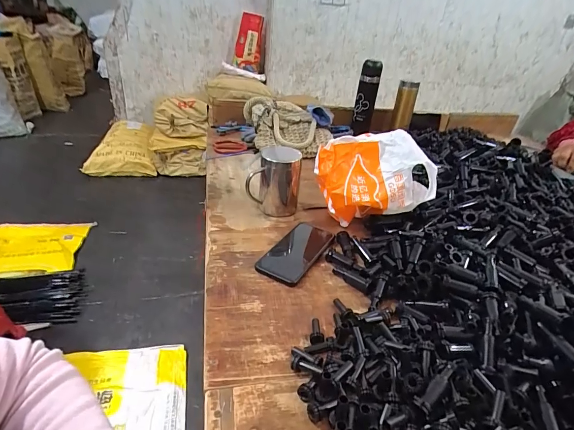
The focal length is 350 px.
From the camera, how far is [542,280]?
0.485 meters

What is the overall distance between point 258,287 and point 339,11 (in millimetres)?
2350

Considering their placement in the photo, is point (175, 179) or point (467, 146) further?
point (175, 179)

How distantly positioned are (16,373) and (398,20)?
2.809 m

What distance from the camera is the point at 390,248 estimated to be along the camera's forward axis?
0.577 meters

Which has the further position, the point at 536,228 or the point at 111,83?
the point at 111,83

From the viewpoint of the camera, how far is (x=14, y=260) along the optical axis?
1516 mm

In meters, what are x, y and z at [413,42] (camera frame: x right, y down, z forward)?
(0.890, -1.215, 2.434)

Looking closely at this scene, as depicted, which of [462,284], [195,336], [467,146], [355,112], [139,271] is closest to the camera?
[462,284]

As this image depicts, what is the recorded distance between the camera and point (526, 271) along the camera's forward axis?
1.645 ft

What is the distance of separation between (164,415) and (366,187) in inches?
37.19

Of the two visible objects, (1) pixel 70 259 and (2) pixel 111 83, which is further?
(2) pixel 111 83

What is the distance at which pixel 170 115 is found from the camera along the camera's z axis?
82.90 inches

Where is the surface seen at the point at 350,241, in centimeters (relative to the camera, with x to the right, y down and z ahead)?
(11.0, 4.6, 60.1)

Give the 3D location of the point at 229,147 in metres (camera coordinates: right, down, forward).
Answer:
(-0.161, -0.190, 0.972)

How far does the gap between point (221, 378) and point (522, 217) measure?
59.0cm

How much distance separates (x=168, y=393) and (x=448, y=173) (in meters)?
1.039

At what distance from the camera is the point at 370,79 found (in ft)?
3.445

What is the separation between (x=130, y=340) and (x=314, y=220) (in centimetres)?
97.6

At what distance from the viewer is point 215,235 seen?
2.010 feet

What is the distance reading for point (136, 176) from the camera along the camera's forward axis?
88.42 inches

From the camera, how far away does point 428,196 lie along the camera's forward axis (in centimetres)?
60.1

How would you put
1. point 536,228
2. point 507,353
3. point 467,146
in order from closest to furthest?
point 507,353
point 536,228
point 467,146
